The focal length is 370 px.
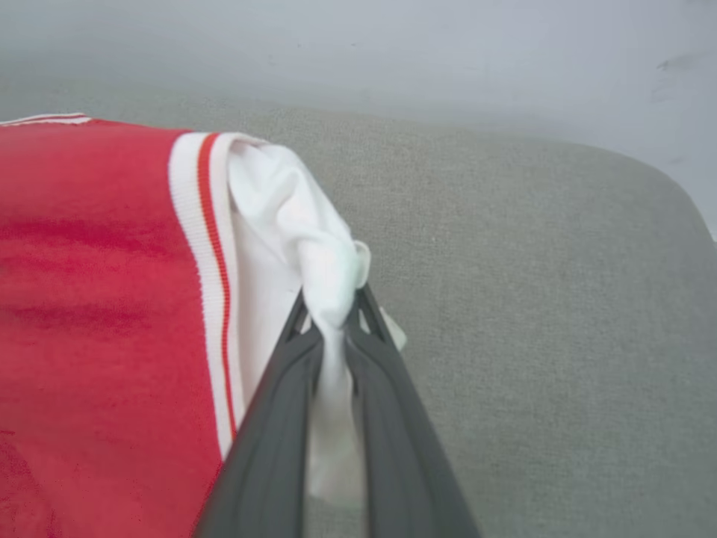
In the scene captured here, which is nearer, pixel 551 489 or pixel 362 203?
pixel 551 489

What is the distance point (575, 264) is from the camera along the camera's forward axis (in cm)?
29.1

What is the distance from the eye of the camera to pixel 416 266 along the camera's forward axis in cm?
27.0

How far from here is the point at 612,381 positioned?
0.832ft

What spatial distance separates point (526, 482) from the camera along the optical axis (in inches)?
8.64

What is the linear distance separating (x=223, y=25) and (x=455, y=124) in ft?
1.07

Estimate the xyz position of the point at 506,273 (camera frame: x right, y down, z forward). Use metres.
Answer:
(0.108, 0.003, 0.278)

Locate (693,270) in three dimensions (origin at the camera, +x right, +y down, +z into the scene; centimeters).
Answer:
(27.8, 0.2, 31.3)

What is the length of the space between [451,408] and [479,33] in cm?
39.9

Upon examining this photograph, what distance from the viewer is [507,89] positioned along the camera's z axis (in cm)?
46.5

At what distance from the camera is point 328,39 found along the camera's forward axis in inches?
16.89

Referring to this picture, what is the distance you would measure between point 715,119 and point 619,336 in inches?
15.97

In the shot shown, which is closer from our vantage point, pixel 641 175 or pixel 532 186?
pixel 532 186

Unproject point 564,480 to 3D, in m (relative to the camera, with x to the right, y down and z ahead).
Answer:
(0.123, 0.126, 0.223)

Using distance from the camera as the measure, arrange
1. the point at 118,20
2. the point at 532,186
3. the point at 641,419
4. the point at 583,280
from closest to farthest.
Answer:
the point at 641,419 → the point at 583,280 → the point at 532,186 → the point at 118,20

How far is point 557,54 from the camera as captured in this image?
421 millimetres

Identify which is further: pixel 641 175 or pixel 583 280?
pixel 641 175

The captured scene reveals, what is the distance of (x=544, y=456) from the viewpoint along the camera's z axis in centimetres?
22.7

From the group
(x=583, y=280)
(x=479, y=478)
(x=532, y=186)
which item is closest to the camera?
(x=479, y=478)

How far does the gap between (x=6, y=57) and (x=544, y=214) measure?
74.6 centimetres

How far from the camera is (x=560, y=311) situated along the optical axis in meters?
0.27

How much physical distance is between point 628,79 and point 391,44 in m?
0.28

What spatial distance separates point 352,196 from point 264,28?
286 mm
